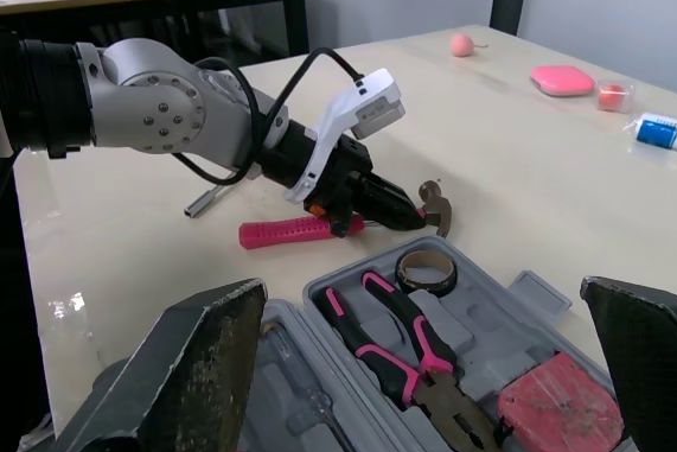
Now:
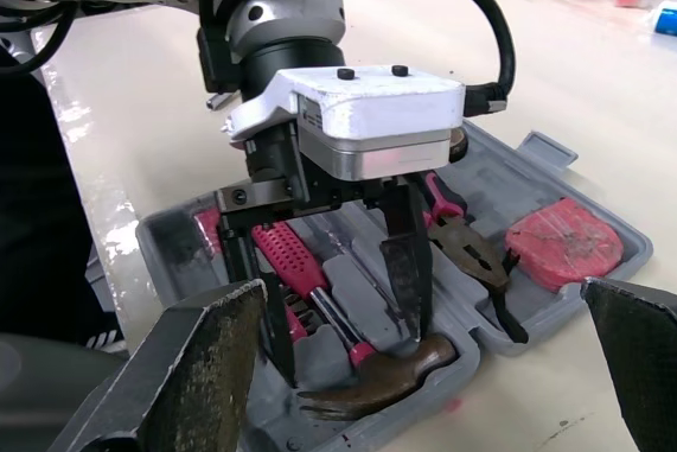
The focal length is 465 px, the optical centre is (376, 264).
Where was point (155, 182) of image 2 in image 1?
[124, 307]
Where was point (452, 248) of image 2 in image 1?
[441, 417]
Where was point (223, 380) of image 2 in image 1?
on the gripper
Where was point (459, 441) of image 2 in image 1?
out of view
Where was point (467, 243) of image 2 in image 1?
[457, 411]
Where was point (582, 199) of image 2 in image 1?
[578, 356]
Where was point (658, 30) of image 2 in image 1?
[640, 139]
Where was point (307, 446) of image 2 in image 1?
out of view
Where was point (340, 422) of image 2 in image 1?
out of view
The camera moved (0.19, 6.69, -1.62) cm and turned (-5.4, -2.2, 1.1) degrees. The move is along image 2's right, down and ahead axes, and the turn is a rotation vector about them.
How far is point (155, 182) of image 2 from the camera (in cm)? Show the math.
In image 1: (124, 307)
Lens distortion: small
Corrected for the turn = (124, 307) rotated by (5.4, 2.2, -1.1) degrees = (148, 267)
Parallax in y = 267 - 182 = 85 px
Pixels from centre = 267 - 264 = 3 px
Depth = (focal length * move down - pixels from centre * move ahead) / parallax = (465 * 6.69 - 3 * (-1.62)) / 85 = (3110.85 - (-4.86)) / 85 = 3115.71 / 85 = 36.7 cm
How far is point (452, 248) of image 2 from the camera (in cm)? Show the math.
In image 1: (441, 417)
Lens distortion: small
Corrected for the turn = (441, 417) rotated by (5.4, 2.2, -1.1) degrees = (460, 369)
Parallax in y = 369 - 248 = 121 px
Pixels from centre = 369 - 264 = 105 px
Depth = (focal length * move down - pixels from centre * move ahead) / parallax = (465 * 6.69 - 105 * (-1.62)) / 121 = (3110.85 - (-170.1)) / 121 = 3280.95 / 121 = 27.1 cm
